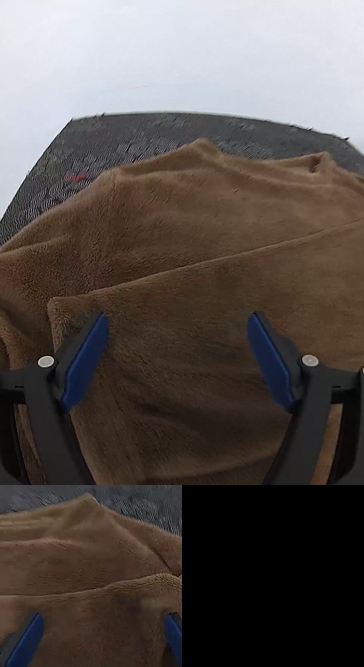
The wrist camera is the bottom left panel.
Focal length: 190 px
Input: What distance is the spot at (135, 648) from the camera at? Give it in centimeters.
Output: 11.8 centimeters
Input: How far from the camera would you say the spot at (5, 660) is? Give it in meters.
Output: 0.069 meters
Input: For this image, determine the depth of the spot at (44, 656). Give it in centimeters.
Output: 12.1 centimeters
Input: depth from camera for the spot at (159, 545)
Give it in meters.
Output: 0.167 meters
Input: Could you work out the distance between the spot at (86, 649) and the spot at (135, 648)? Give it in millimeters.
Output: 33 millimeters
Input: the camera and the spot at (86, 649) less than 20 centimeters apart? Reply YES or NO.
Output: YES
